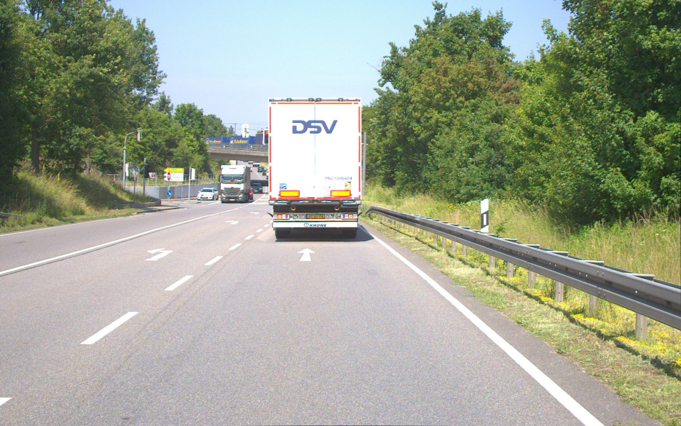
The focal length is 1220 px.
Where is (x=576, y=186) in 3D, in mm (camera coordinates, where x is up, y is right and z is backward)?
(501, 5332, -27141)

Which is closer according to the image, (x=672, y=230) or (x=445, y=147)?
(x=672, y=230)

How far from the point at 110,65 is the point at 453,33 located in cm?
2207

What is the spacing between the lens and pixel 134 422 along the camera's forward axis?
311 inches

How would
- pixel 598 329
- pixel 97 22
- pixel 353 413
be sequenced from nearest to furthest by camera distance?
pixel 353 413
pixel 598 329
pixel 97 22

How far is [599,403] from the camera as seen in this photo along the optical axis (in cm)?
856

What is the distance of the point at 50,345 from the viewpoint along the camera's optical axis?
11.3 m

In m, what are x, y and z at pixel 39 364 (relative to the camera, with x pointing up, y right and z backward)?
(-1.30, -2.50, -10.21)

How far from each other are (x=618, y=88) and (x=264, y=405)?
2000 centimetres

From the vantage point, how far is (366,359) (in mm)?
10667

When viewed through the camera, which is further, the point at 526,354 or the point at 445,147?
the point at 445,147

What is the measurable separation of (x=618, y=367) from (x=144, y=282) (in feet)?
33.8

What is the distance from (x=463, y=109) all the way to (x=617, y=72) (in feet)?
134

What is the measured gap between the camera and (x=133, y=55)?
243 ft

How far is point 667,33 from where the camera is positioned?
2541 cm

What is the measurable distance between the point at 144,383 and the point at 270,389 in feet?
3.33

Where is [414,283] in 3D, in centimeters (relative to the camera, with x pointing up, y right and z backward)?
(-116, 118, -1888)

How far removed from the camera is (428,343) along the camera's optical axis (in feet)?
38.7

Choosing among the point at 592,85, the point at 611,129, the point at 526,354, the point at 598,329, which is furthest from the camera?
the point at 592,85

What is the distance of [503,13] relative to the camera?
255ft

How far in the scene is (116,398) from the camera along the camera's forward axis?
8.66m

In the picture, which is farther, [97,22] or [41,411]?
[97,22]

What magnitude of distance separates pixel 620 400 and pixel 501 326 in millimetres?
4568
